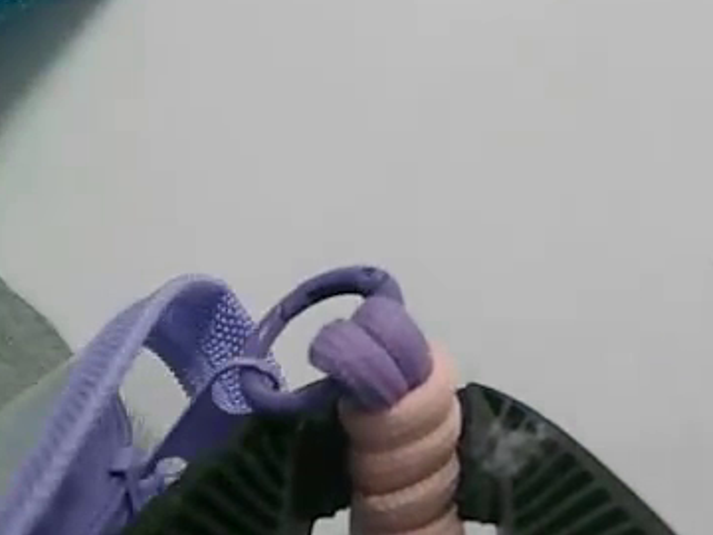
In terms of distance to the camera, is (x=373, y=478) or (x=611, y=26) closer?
(x=373, y=478)

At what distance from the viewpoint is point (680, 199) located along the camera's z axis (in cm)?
46.9

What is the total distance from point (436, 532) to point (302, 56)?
45.6cm

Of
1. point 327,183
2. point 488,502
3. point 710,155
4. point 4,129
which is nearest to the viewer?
point 488,502

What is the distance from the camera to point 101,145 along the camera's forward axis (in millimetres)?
574

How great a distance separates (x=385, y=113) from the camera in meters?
0.521

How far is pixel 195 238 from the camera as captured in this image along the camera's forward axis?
1.827ft

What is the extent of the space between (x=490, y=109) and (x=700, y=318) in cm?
16.5

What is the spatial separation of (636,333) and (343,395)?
15.44 inches

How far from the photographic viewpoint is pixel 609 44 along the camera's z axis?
482 millimetres

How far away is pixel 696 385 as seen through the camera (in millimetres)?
466

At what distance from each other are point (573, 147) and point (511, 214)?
5.1cm

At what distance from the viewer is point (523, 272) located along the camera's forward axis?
49.6 cm

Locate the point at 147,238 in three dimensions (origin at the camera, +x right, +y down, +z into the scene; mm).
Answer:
(-126, -18, 566)

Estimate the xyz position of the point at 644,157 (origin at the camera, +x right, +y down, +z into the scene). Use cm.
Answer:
(15.8, -6.0, 47.5)

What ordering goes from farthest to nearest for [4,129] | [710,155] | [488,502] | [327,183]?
[4,129], [327,183], [710,155], [488,502]

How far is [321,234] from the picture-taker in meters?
0.533

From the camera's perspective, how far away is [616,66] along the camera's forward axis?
48.0 centimetres

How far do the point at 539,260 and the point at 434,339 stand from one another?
0.076 m

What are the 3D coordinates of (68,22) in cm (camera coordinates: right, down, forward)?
(-17.8, -15.3, 58.0)

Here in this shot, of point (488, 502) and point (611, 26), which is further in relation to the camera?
point (611, 26)

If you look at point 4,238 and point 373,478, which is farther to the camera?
point 4,238

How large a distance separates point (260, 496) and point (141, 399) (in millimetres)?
480
